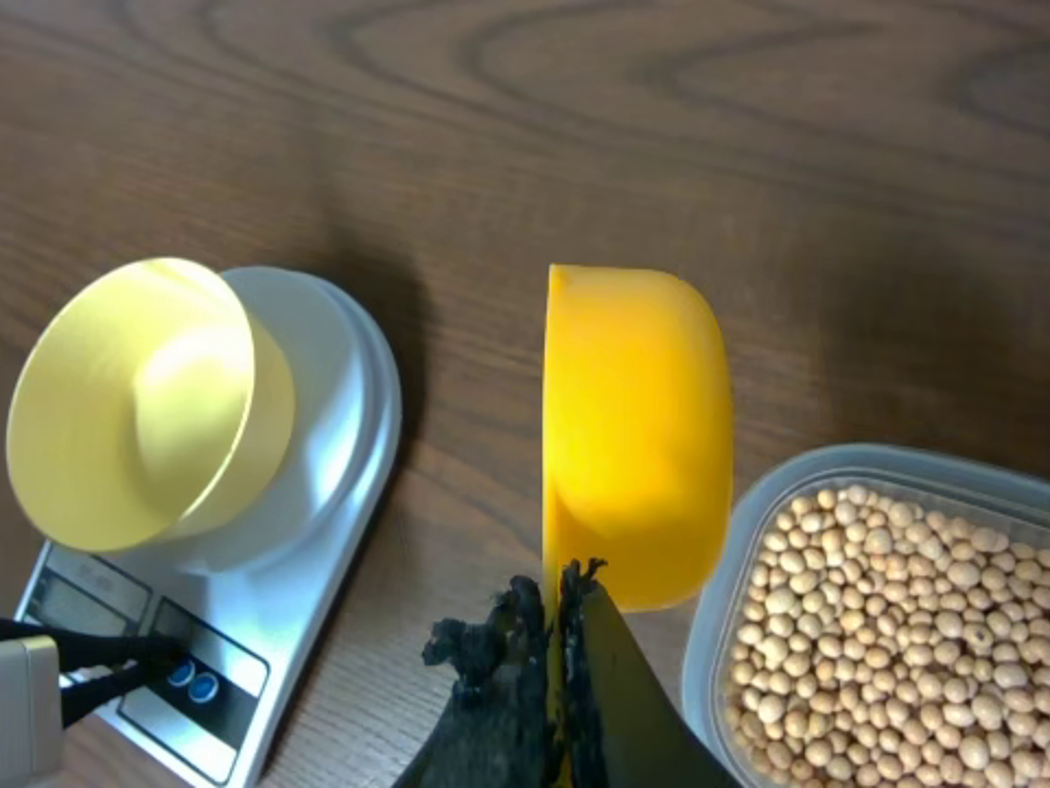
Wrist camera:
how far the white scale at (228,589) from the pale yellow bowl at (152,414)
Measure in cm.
Roughly 8.8 cm

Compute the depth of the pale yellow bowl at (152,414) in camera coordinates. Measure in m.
Roughly 0.324 m

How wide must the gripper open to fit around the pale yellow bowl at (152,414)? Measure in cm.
Roughly 11.7 cm

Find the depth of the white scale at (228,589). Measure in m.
Roughly 0.307 m

